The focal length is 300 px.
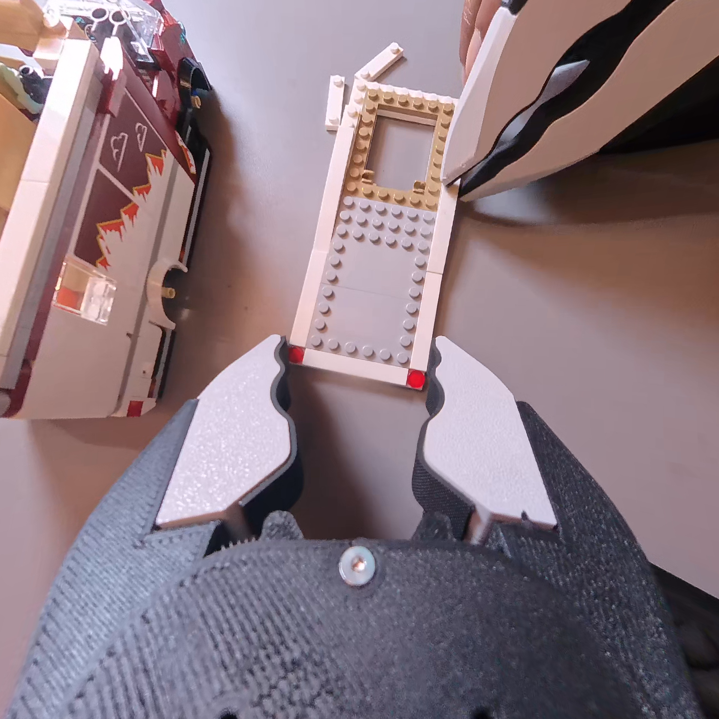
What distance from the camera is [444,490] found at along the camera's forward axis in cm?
6.8

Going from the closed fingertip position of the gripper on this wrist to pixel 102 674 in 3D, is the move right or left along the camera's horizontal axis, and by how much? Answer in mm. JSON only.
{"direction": "left", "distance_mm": 33}

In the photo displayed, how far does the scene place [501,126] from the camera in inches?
4.63

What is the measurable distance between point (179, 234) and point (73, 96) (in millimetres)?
56

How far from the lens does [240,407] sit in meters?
0.087

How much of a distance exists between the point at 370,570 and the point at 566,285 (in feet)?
0.530

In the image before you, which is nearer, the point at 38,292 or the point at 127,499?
the point at 127,499

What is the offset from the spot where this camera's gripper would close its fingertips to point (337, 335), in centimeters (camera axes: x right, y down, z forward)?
(-1.0, -0.2, -0.3)

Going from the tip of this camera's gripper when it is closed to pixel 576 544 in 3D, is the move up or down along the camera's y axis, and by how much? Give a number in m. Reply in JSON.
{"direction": "down", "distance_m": 0.044}

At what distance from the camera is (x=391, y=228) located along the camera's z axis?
0.489 feet

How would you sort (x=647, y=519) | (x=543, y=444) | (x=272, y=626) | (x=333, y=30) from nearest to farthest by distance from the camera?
(x=272, y=626)
(x=543, y=444)
(x=647, y=519)
(x=333, y=30)

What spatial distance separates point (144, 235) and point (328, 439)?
0.370 feet

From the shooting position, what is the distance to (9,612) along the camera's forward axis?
0.123 m

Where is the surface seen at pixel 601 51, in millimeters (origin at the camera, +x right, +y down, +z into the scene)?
(87, -111, 109)

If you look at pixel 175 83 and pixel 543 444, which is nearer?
pixel 543 444

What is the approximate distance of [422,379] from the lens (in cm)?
13.9

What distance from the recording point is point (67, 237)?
0.294ft

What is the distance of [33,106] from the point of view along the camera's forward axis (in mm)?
114

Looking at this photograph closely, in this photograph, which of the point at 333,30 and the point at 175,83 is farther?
the point at 333,30

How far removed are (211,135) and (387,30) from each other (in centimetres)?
12.1

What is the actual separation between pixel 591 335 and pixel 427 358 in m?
0.083

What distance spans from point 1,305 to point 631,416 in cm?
23.1

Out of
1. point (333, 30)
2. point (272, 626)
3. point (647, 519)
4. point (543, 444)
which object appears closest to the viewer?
point (272, 626)

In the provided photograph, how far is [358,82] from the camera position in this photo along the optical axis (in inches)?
6.46

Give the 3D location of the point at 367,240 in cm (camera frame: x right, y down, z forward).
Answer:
(0.4, -5.9, 14.9)

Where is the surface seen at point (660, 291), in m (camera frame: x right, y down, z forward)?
(0.151, -0.034, 0.152)

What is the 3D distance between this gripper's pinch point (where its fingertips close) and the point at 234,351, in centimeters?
5.9
